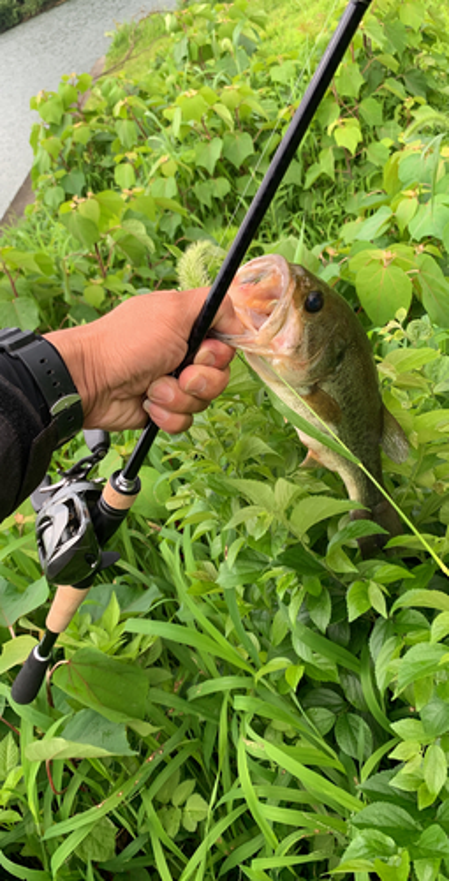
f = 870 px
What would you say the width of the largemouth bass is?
2.5 inches
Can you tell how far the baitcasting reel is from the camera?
21.1 inches
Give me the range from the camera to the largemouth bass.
22.0 inches
